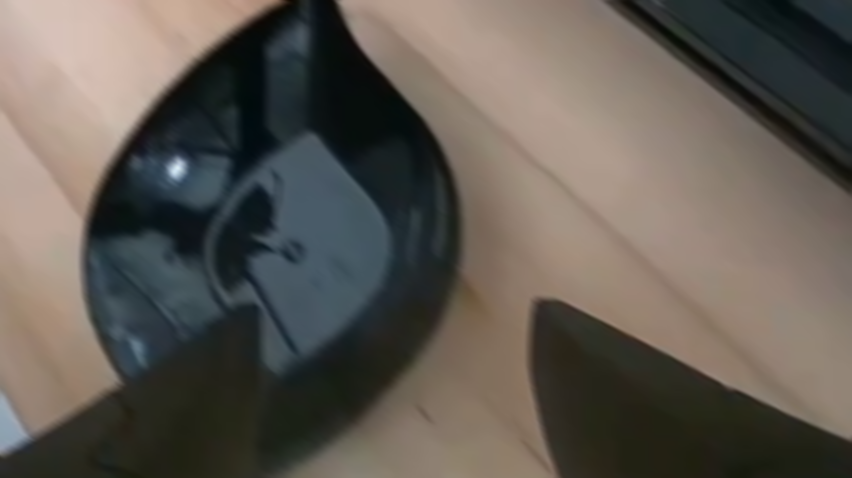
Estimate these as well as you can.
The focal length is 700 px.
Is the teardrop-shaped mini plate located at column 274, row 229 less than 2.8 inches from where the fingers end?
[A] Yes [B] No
A
